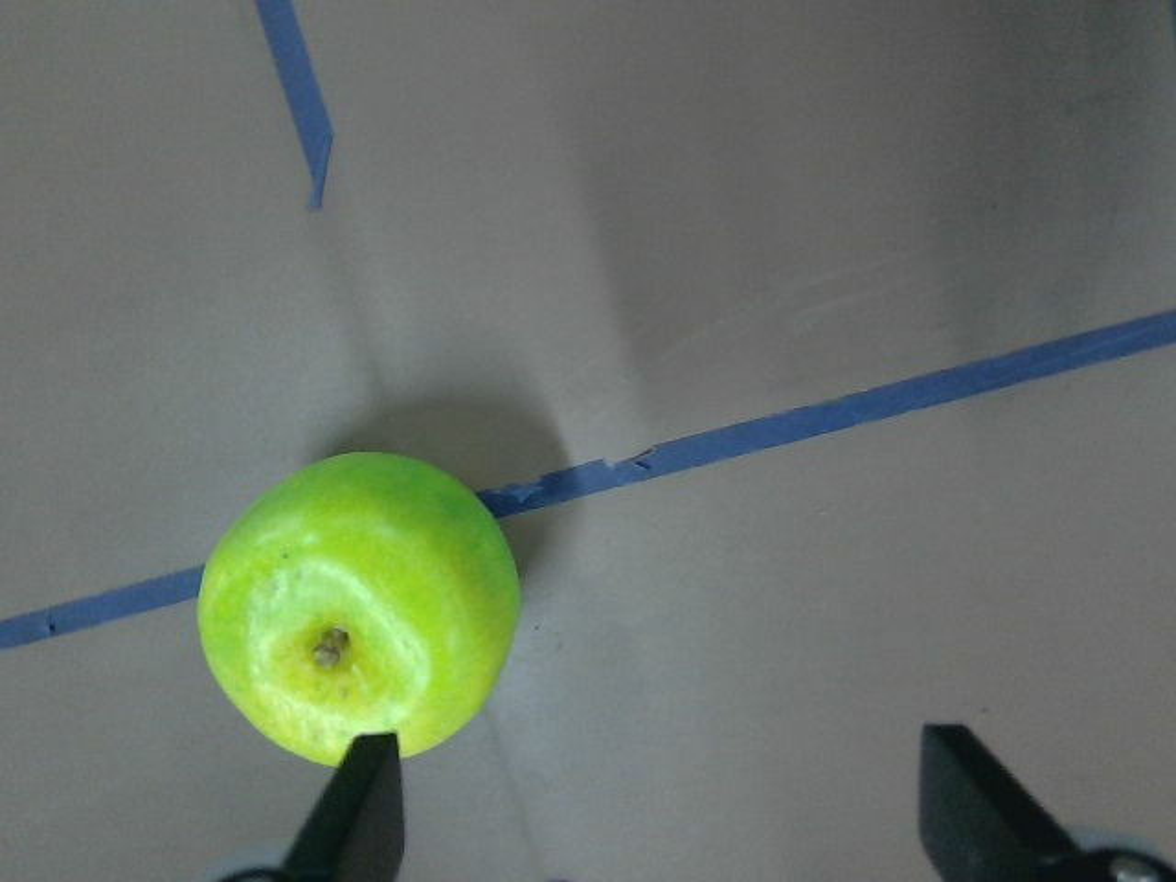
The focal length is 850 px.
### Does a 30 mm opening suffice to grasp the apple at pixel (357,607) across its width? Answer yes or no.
No

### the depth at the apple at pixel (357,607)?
Roughly 210 mm

